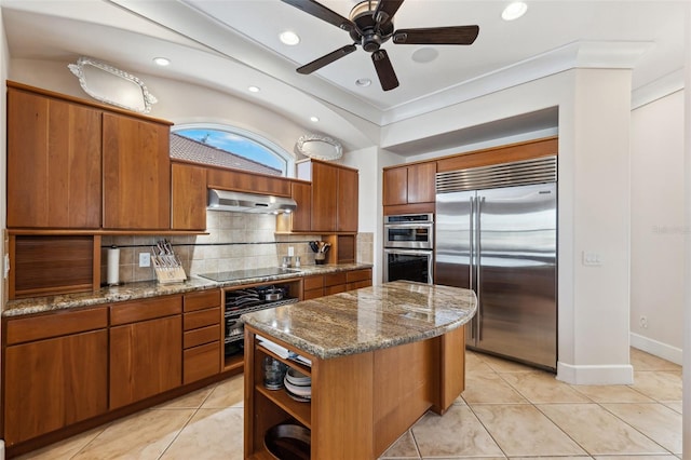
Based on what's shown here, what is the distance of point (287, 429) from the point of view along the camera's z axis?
161 cm

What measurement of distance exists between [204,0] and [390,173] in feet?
9.16

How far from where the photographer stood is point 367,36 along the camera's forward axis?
1.76 meters

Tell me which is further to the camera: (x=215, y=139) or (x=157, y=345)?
(x=215, y=139)

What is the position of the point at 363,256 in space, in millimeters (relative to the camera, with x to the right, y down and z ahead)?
(269, 399, 4305)

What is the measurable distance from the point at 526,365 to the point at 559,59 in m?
3.00

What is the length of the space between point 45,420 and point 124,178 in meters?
1.64

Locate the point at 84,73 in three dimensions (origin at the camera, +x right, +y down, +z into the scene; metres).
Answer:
(-2.06, -1.23, 2.26)

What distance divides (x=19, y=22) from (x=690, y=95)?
156 inches

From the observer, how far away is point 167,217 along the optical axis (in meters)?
2.49

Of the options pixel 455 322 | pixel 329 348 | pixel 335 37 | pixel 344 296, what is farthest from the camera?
pixel 335 37

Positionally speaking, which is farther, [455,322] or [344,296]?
[344,296]

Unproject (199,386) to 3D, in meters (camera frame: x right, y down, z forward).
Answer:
(-1.26, 1.35, 2.46)

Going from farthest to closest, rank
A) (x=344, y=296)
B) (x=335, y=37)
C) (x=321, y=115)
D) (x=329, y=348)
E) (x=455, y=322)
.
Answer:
(x=321, y=115)
(x=335, y=37)
(x=344, y=296)
(x=455, y=322)
(x=329, y=348)

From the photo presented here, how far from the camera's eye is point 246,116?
3.43 meters

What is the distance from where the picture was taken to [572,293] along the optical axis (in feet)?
8.59

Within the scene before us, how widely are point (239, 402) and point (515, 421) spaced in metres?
2.10

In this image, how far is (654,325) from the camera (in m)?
3.18

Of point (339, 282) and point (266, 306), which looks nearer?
point (266, 306)

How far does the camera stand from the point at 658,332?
3.14 meters

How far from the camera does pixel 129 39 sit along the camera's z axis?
7.06ft

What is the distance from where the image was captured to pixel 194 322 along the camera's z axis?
2.37m

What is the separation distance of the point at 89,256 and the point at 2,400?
1.00m
